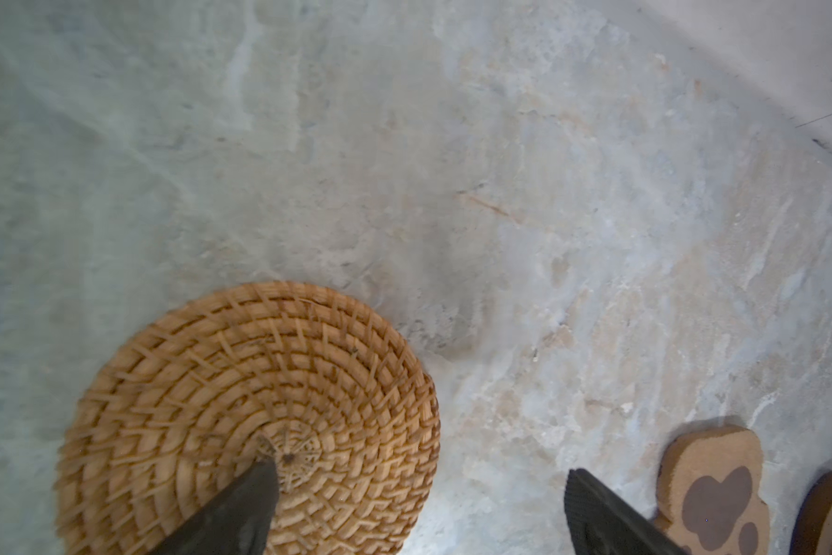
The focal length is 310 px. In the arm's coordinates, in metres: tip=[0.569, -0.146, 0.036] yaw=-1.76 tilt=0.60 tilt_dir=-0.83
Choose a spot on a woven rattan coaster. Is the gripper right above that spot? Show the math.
Woven rattan coaster: pixel (277, 370)
Spot straight below the gripper: (402, 455)
Offset right in the picture ≈ -0.040 m
Offset up in the picture ≈ 0.031 m
Picture right, in the arm's axes = (cos(yaw), sin(yaw)) = (cos(-1.76), sin(-1.76)) = (-0.188, -0.982)
Picture up, in the arm's axes = (-sin(yaw), cos(yaw)) = (0.982, -0.188)
Move = offset right × picture right + offset up × picture up = -0.040 × (-0.188, -0.982) + 0.031 × (0.982, -0.188) = (0.038, 0.033) m
Goal = tip + move = (0.569, -0.146) + (0.038, 0.033) = (0.607, -0.113) m
Length of the move = √(0.038² + 0.033²) = 0.050 m
Lined up (within 0.02 m)? 0.050 ≥ 0.02, so no
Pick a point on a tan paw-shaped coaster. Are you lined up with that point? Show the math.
Tan paw-shaped coaster: pixel (713, 518)
Spot straight below the gripper: (402, 455)
Offset right in the picture ≈ 0.192 m
Offset up in the picture ≈ -0.069 m
Picture right, in the arm's axes = (cos(yaw), sin(yaw)) = (cos(-1.76), sin(-1.76)) = (-0.188, -0.982)
Picture up, in the arm's axes = (-sin(yaw), cos(yaw)) = (0.982, -0.188)
Move = offset right × picture right + offset up × picture up = 0.192 × (-0.188, -0.982) + (-0.069) × (0.982, -0.188) = (-0.104, -0.176) m
Goal = tip + move = (0.569, -0.146) + (-0.104, -0.176) = (0.465, -0.322) m
Length of the move = √((-0.104)² + (-0.176)²) = 0.204 m
Lined up (within 0.02 m)? 0.204 ≥ 0.02, so no
